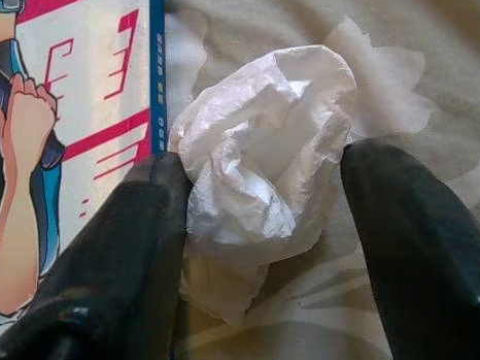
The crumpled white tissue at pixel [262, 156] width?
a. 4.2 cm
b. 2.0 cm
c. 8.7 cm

a. 4.2 cm

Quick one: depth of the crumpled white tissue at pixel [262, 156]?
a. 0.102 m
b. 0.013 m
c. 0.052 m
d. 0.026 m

a. 0.102 m

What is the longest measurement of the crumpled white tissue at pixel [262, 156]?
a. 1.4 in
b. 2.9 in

b. 2.9 in

